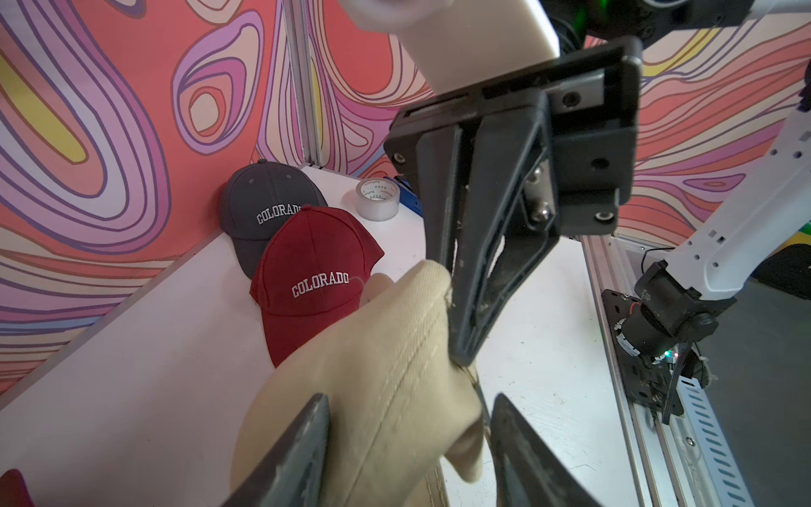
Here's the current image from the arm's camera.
How much more must the gripper move forward for its fingers to be level with the red COLORADO cap @ (322, 254)? Use cm. Just the number.
28.6
Should you shift left or right to be lined up with the red COLORADO cap @ (322, 254)?
left
